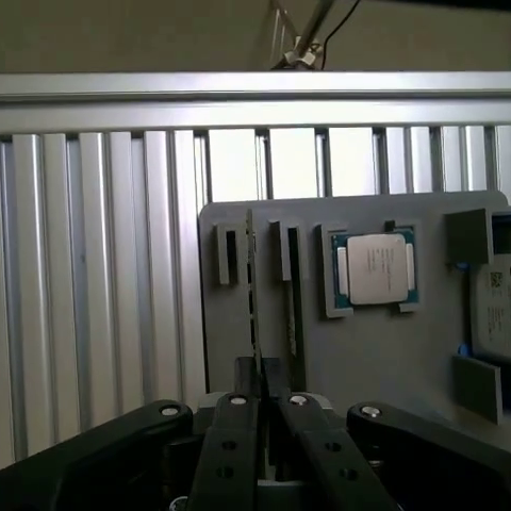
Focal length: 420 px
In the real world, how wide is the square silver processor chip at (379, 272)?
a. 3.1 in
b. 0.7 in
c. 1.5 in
c.

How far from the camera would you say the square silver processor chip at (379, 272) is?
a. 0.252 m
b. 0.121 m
a.

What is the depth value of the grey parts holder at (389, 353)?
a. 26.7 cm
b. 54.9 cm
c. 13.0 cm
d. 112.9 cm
a.

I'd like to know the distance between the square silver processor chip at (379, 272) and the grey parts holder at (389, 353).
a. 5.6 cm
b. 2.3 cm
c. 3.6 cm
a.

